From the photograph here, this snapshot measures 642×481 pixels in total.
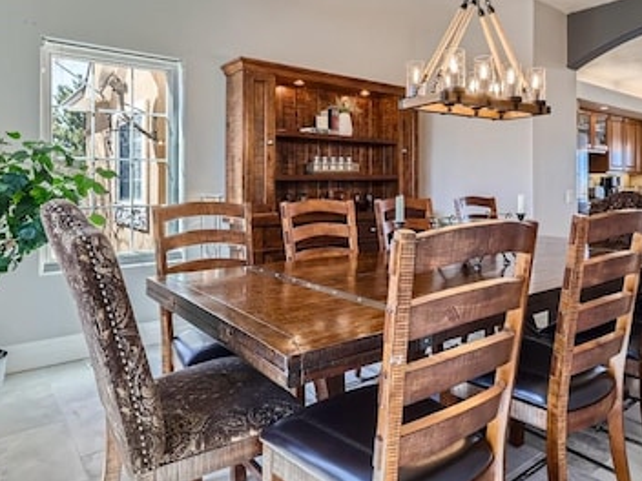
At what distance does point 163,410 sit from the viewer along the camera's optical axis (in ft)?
5.27

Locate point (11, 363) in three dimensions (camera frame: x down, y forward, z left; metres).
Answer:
(0.74, 3.44, 1.89)

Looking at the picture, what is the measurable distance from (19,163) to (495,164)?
365 cm

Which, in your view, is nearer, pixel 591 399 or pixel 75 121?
pixel 591 399

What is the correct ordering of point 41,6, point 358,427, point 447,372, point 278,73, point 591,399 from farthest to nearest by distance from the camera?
1. point 278,73
2. point 41,6
3. point 591,399
4. point 358,427
5. point 447,372

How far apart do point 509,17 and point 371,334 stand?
398 centimetres

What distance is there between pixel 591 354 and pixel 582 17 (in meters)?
3.88

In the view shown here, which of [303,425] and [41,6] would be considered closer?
[303,425]

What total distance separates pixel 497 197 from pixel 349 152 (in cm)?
144

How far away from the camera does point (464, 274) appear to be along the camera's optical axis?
217 cm

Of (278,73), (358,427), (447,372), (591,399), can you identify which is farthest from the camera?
(278,73)

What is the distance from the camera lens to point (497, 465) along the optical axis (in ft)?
4.66

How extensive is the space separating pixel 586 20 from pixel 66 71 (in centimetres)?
426

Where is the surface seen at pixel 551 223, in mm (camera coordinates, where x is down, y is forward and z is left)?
(-161, 4461, -2054)

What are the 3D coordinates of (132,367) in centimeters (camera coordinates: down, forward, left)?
(31, 138, 47)

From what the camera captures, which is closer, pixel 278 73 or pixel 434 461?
pixel 434 461

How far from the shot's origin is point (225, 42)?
13.3 feet

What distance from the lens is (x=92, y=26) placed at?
11.5ft

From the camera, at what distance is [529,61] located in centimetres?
417

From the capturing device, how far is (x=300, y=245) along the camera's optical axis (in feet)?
11.0

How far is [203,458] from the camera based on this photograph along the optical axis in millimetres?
1507

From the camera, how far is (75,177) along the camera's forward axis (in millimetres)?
2845

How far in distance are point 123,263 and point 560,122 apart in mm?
3793
